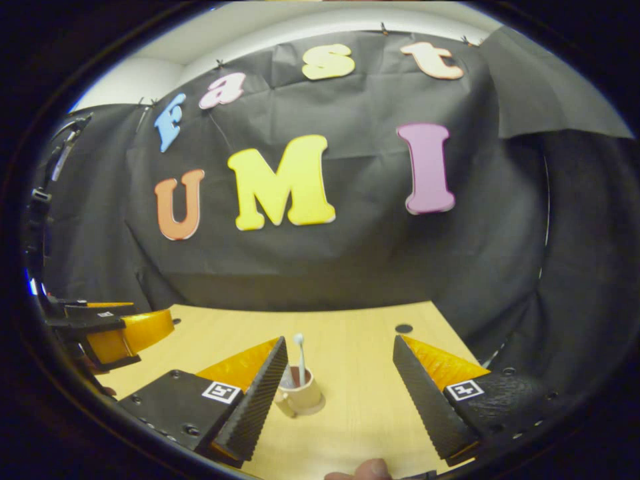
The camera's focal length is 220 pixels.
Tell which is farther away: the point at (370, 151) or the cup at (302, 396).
point at (370, 151)
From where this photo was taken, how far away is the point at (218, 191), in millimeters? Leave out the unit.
669
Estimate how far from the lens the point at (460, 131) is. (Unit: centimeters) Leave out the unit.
49
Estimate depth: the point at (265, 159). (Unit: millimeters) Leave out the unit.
633
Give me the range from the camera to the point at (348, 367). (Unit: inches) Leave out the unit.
17
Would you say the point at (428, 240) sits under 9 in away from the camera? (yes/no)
no
